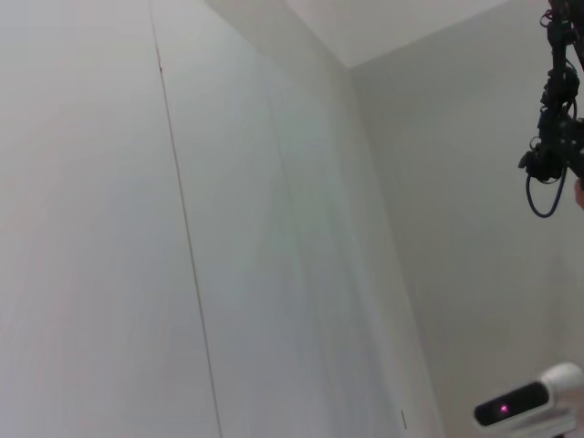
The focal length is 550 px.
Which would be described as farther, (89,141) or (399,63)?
(399,63)

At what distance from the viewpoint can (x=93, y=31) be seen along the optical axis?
730mm

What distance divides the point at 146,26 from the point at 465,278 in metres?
1.254

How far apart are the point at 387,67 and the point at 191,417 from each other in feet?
5.130

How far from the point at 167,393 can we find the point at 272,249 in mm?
396

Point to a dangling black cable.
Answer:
(530, 200)

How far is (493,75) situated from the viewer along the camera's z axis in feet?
5.921

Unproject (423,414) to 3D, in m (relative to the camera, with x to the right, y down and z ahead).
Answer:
(0.374, 0.525, 1.520)

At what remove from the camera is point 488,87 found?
1.804 meters

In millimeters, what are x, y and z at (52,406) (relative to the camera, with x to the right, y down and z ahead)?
(-208, 165, 501)

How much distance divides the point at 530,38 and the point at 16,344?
5.838 feet

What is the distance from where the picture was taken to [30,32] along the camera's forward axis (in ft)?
2.059

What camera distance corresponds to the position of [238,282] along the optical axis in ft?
2.794

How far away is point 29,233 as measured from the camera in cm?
53.8

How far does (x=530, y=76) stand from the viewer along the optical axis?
1762 millimetres

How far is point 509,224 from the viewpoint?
1.707 m

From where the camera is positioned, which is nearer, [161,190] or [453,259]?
[161,190]
